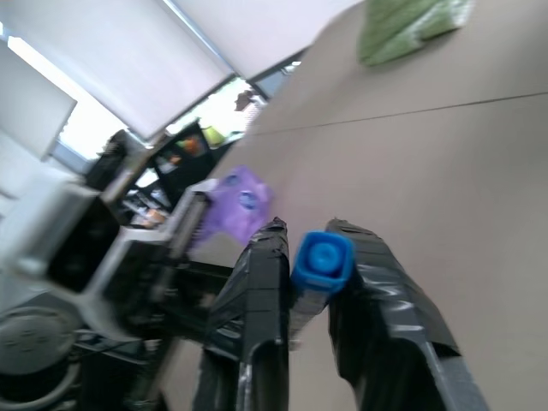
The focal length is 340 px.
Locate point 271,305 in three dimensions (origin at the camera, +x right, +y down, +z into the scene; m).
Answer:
(0.000, 0.018, 0.063)

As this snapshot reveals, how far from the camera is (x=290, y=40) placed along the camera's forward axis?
94.7 cm

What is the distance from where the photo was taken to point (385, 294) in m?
0.06

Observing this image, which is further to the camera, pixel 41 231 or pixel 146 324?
pixel 146 324

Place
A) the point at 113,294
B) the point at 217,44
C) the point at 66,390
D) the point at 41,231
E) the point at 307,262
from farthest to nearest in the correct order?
the point at 217,44, the point at 66,390, the point at 113,294, the point at 41,231, the point at 307,262

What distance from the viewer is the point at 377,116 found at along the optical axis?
0.38 m

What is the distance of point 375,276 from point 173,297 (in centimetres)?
14.3

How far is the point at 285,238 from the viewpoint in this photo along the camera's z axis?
3.44 inches

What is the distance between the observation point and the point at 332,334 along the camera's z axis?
3.25 inches

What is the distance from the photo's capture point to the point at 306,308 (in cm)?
8.2

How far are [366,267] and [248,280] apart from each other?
0.03 meters

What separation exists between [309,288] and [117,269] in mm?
126

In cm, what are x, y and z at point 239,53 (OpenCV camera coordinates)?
(-10.2, -50.8, 112.4)

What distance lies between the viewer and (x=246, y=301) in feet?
0.21

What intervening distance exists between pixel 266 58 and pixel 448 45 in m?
0.79

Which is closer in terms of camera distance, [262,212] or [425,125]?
[425,125]

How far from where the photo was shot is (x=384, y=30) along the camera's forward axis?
0.41 metres

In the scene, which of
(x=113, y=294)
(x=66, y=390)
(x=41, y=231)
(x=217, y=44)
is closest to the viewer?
(x=41, y=231)

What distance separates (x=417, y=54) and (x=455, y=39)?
0.05 meters

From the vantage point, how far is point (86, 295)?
162 millimetres

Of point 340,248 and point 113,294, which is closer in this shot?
point 340,248

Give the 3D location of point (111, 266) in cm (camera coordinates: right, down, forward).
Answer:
(-7.6, 3.0, 16.3)

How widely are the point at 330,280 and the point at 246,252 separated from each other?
0.02 m
